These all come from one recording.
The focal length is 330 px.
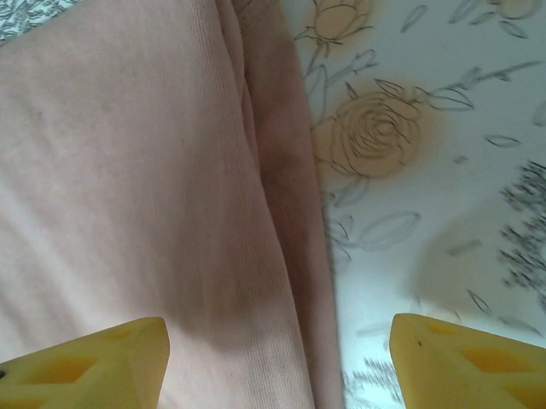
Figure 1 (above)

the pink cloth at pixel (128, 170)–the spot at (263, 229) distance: 5.5 cm
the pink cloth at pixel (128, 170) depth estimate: 11.9 cm
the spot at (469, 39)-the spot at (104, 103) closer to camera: the spot at (469, 39)
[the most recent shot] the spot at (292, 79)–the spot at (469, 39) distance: 5.2 cm
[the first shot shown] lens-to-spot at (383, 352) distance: 10.9 cm
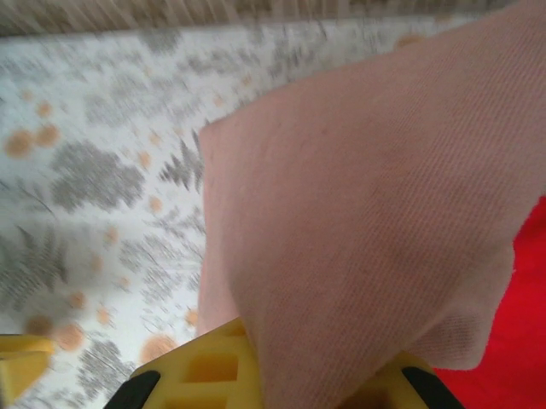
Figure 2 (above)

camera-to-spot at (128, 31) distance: 45.5 cm
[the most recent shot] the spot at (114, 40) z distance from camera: 43.9 cm
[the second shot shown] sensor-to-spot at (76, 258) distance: 37.9 cm
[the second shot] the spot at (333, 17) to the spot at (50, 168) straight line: 39.7 cm
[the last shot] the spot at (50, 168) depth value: 40.9 cm
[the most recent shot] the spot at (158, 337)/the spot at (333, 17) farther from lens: the spot at (333, 17)
